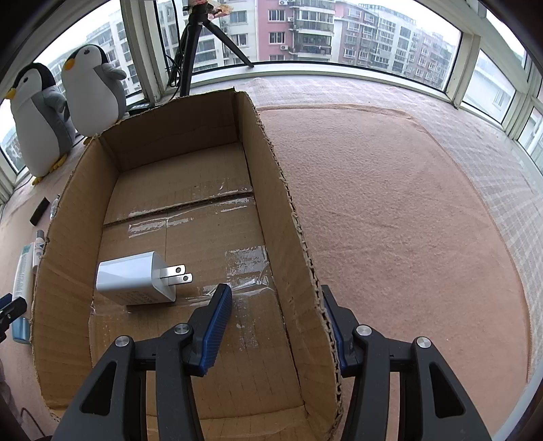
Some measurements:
I want to know how far the surface at (304, 204) is from the surface at (191, 175).
Just about 10.7 cm.

How far away from the viewer does the surface at (199, 148) sit?
It's about 20.0 cm away.

Which of the surface at (191, 175) and the surface at (346, 250) is at the greater distance from the camera?
The surface at (191, 175), I'd say.

Say the depth of the surface at (189, 348).
6.8 cm or so.

Depth to the surface at (294, 378), please.
It's 10.0 cm away.

Next, the distance between the surface at (294, 378) and the surface at (377, 319).
6.7 cm or so.

Find the depth of the surface at (377, 319).
About 12.1 cm.

